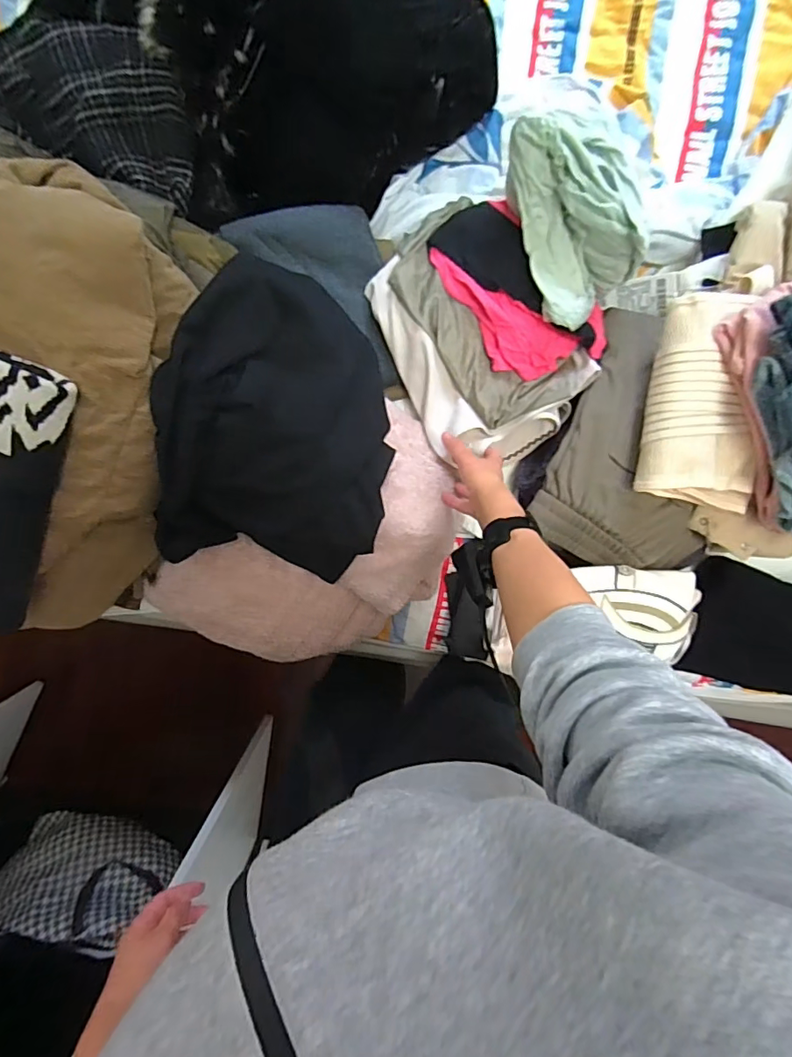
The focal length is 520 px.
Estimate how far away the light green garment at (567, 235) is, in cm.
66.4
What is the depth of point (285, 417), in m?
0.554
